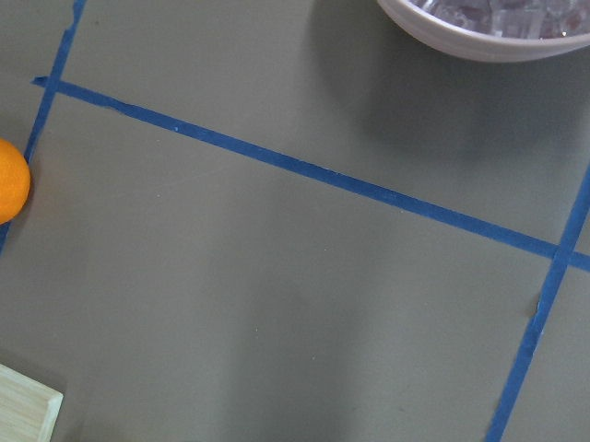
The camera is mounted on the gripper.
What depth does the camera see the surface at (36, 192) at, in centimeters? 34.5 centimeters from the camera.
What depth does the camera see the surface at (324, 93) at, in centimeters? 31.0 centimeters from the camera.
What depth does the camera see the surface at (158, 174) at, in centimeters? 32.9 centimeters from the camera.
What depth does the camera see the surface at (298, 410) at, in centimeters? 31.0 centimeters from the camera.
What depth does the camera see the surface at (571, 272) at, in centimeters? 28.3 centimeters from the camera.
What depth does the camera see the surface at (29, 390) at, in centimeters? 33.1 centimeters from the camera.
